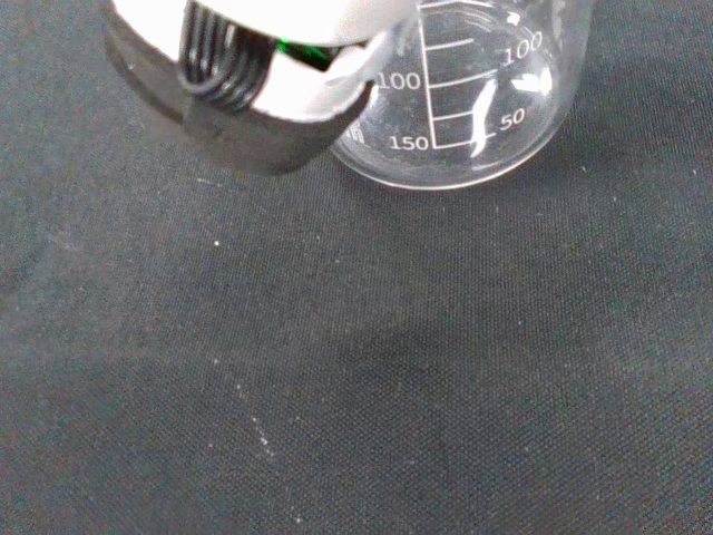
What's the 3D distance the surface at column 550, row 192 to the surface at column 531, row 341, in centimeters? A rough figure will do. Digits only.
4
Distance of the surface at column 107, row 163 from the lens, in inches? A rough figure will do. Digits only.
7
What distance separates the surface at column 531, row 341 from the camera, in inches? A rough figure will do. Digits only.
5
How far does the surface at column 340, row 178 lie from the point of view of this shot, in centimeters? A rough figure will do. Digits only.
16
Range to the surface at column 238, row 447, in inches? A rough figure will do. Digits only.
5
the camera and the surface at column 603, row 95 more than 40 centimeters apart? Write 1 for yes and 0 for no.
0
